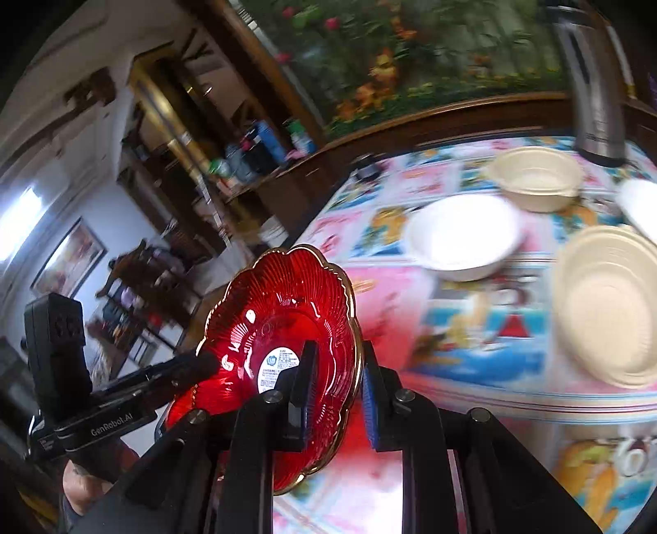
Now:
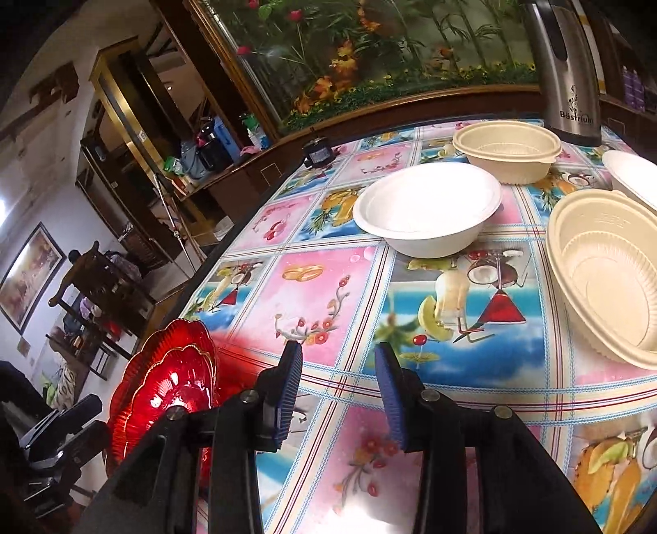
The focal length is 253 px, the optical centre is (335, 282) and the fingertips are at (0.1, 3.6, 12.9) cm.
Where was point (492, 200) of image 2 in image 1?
[514, 237]
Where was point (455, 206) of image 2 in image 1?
[487, 235]
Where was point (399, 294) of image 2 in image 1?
[436, 310]
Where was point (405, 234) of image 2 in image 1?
[445, 265]
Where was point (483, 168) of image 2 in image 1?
[512, 199]
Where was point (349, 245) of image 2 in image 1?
[397, 264]
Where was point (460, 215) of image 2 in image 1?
[489, 246]
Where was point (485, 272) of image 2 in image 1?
[505, 295]
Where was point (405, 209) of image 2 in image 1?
[445, 239]
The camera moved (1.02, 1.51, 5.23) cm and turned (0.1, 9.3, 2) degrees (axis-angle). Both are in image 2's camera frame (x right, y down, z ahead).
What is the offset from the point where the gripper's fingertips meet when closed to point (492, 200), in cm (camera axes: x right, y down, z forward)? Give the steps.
Match in image 1: (514, 237)
Lens distortion: too large to triangulate
Depth by eye ≈ 15.7 cm
Right of the camera ≈ 11.8 cm
Down from the camera ≈ -6.2 cm
From the fingertips = (right, down, depth) - fingertips = (11.8, -6.2, 15.7) - (0.1, 3.6, 12.9) = (11.7, -9.8, 2.8) cm
If I closed now, would that point be between the fingertips? no
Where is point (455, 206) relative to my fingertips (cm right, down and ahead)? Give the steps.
Match in image 1: (487, 235)
Lens distortion: significant, but it mostly cancels in the depth
Without the rotation = (487, 235) rotated by (-0.1, -9.3, -2) degrees = (434, 235)
Parallax in y = 235 - 206 = 29 px
Pixels from centre = 235 - 282 = -47 px
Depth = (focal length · move down - pixels from centre · move ahead) / parallax = (253 · 1.51 - (-47) · 5.23) / 29 = (382.03 - (-245.81)) / 29 = 627.84 / 29 = 21.6 cm
Right of the camera ≈ 11.5 cm
Down from the camera ≈ -7.3 cm
From the fingertips = (right, down, depth) - fingertips = (11.5, -7.3, 21.6) - (0.1, 3.6, 12.9) = (11.4, -10.9, 8.7) cm
If I closed now, would that point be between the fingertips? no
